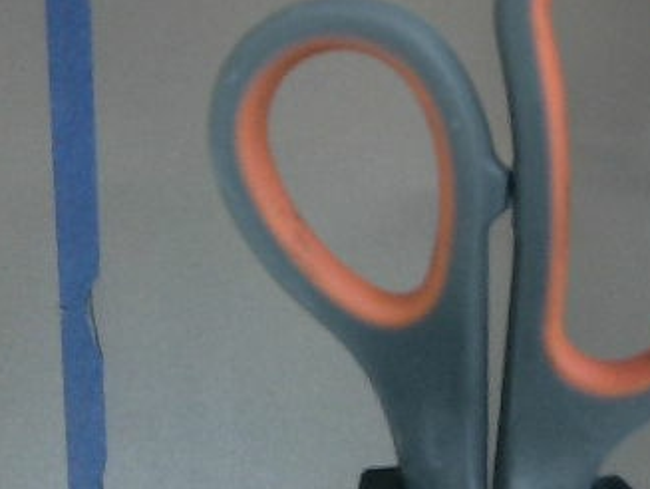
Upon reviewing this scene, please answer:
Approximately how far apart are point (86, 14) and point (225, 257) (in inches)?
2.45

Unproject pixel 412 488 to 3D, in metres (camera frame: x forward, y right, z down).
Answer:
(0.142, 0.013, 0.037)

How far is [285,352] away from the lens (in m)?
0.227

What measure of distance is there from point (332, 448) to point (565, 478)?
0.102 meters

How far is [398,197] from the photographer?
210 millimetres

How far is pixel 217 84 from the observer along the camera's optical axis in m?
0.187

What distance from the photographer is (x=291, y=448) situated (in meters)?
0.235

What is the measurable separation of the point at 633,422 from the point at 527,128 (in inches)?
2.15

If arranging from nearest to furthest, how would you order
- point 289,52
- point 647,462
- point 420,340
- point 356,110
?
point 420,340 < point 289,52 < point 356,110 < point 647,462

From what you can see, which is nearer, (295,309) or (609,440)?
(609,440)

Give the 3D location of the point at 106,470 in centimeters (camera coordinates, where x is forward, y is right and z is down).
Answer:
(24.3, -5.4, 5.6)

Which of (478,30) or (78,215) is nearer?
(478,30)

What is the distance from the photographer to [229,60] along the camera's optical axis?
0.185m

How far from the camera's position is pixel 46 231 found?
223 mm

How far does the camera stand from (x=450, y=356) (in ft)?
0.445

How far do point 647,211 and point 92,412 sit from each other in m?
0.143

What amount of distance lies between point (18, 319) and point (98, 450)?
0.039 meters

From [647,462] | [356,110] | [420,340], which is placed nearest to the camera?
[420,340]

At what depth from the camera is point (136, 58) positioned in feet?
0.680

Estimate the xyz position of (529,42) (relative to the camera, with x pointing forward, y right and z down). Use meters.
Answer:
(0.170, 0.038, -0.038)

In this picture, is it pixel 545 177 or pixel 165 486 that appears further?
pixel 165 486

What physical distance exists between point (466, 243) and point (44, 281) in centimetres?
12.8

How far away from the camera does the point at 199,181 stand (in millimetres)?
215
